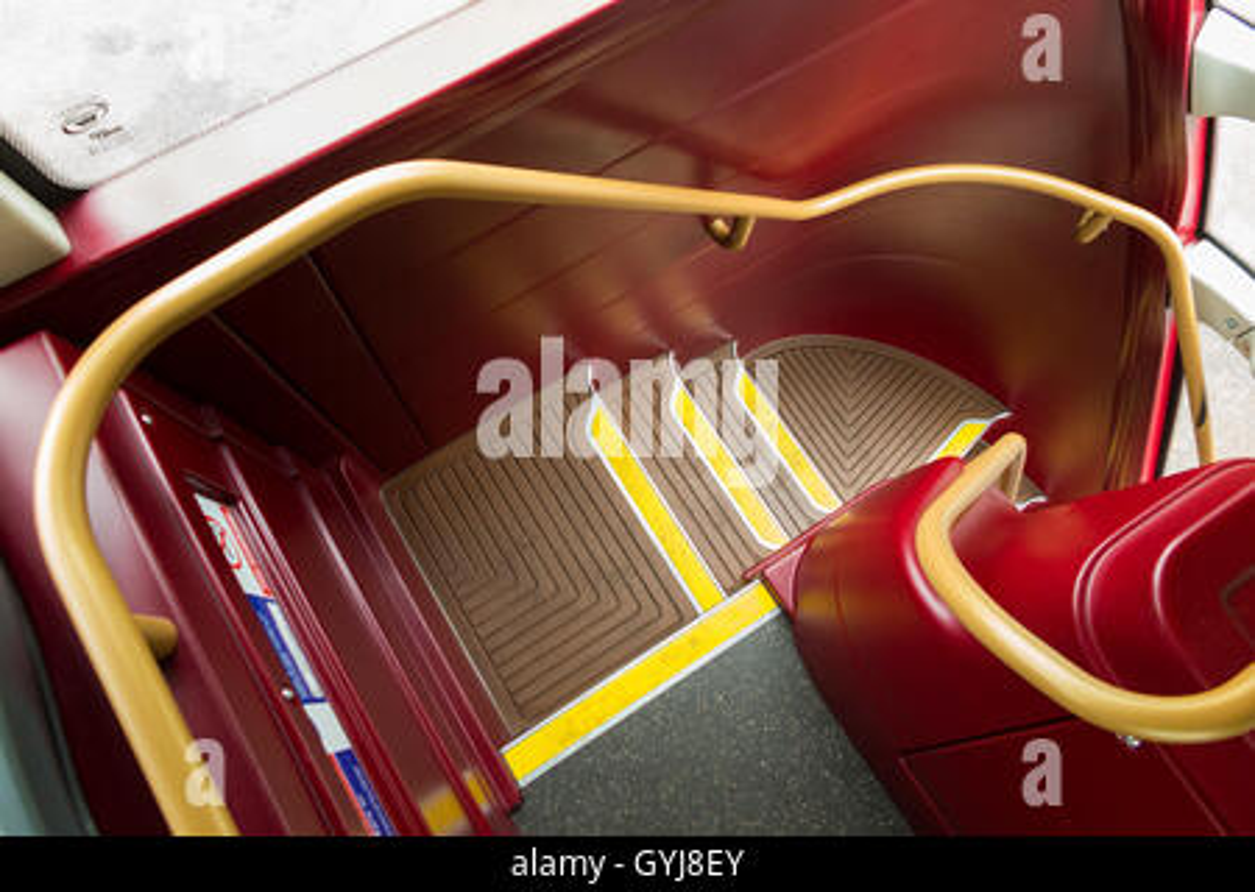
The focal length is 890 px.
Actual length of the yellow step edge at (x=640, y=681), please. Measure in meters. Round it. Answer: About 0.56 meters.
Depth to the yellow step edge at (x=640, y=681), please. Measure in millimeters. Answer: About 1616 millimeters.
